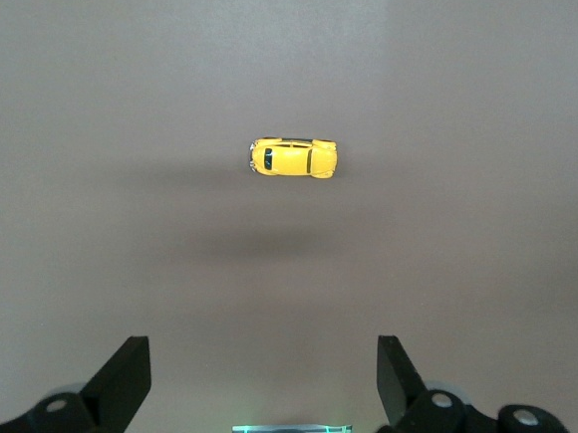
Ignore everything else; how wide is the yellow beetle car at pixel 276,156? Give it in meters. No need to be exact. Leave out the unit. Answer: 0.05
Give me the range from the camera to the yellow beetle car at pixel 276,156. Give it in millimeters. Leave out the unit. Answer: 463
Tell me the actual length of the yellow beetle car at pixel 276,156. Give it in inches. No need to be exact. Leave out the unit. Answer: 4
